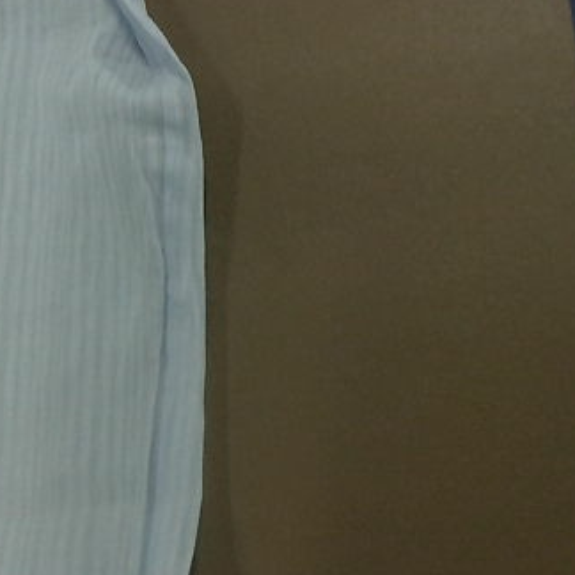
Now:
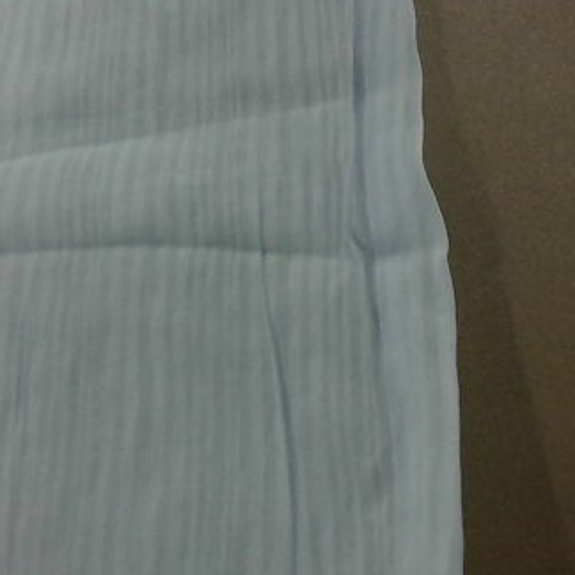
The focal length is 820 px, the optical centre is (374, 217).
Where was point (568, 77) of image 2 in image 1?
[324, 500]
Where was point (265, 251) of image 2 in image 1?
out of view
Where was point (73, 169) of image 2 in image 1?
out of view
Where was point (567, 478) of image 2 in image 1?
out of view
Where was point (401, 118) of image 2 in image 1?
[180, 538]
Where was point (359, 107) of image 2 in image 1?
[149, 518]
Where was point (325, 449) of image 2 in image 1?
out of view
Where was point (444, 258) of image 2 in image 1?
out of view
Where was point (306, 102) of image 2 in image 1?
[108, 504]
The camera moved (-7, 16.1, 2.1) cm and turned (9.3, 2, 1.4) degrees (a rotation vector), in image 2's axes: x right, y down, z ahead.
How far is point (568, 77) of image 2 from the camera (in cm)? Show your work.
Same point in image 1: (324, 500)
Lens distortion: small
With the camera's turn undone = (324, 500) rotated by (-9.3, -2, -1.4) degrees = (300, 662)
Shift in y = 662 - 77 = 585 px
Pixels from centre = 662 - 217 = 445 px
Depth = (focal length · move down - pixels from centre · move ahead) / shift = (820 · 16.1 - 445 · 2.1) / 585 = (13202 - 934.5) / 585 = 12267.5 / 585 = 21.0 cm
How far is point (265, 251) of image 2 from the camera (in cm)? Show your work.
Same point in image 1: out of view, so can't triangulate
Depth by eye ≈ 19.6 cm
